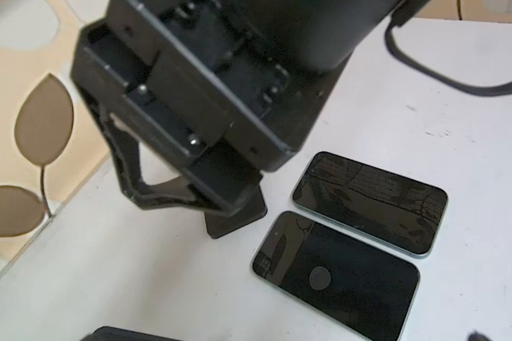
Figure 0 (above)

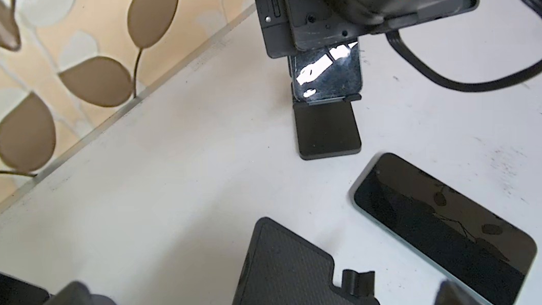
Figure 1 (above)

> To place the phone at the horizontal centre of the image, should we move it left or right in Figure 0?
left
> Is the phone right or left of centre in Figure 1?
right
